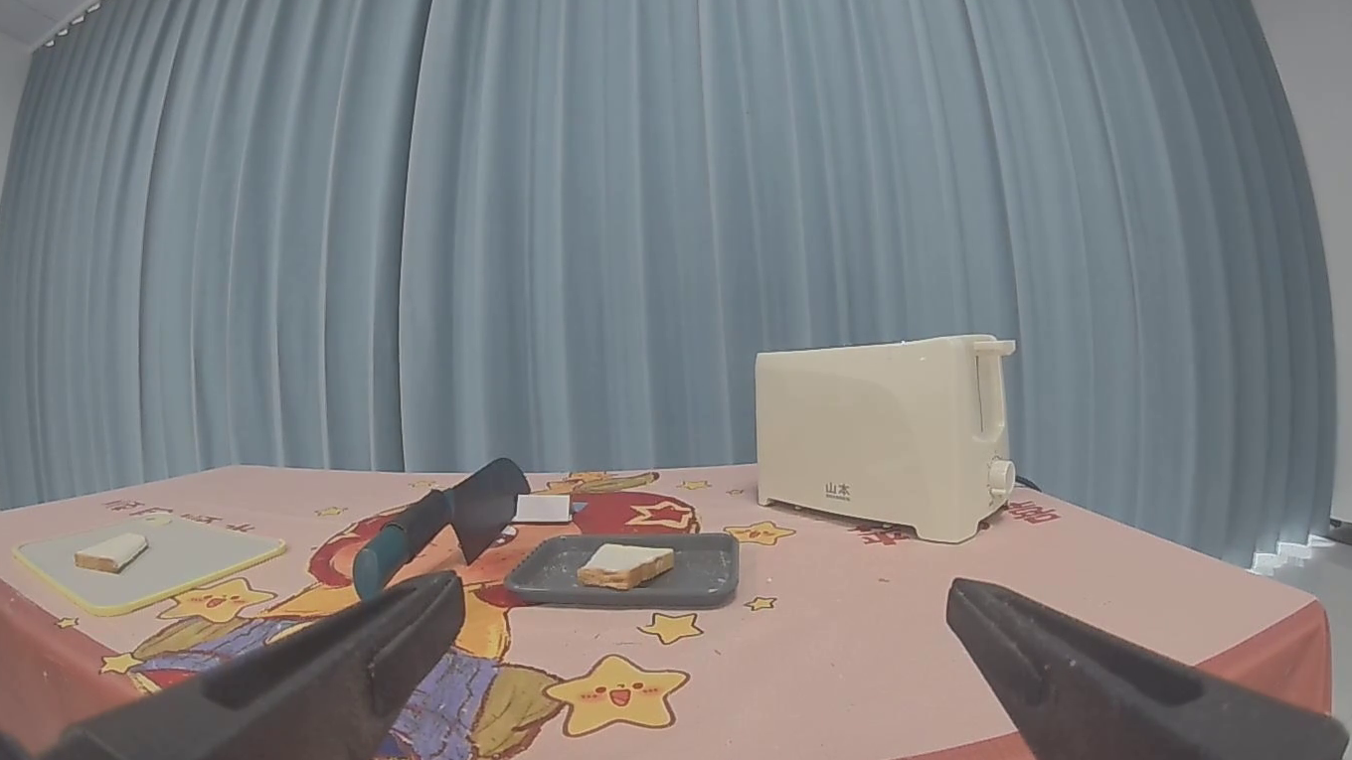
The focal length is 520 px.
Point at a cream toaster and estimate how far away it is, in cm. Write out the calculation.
Pixel: (899, 428)
Endpoints: (885, 343), (886, 522)
Apparent span = sqrt((886 - 885)^2 + (522 - 343)^2) = 179 px
Actual span: about 14.9 cm
Distance from the camera = focal length * actual span / apparent span = 520 * 14.9 / 179 = 43.3 cm
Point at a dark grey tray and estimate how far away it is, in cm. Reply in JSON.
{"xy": [700, 582], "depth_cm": 33.2}
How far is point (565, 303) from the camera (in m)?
1.23
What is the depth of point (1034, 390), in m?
1.24
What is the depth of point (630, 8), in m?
1.29
